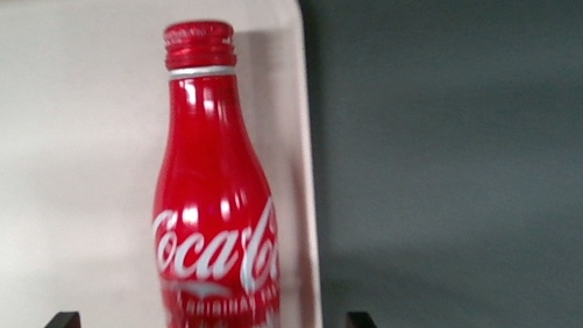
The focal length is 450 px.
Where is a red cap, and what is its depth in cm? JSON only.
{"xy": [193, 43], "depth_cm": 17.0}
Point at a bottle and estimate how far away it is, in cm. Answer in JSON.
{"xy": [214, 215], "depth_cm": 17.0}
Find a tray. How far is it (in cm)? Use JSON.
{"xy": [13, 95], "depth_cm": 22.4}
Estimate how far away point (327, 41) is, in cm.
20.1
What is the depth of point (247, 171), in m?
0.177
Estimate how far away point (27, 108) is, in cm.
22.4
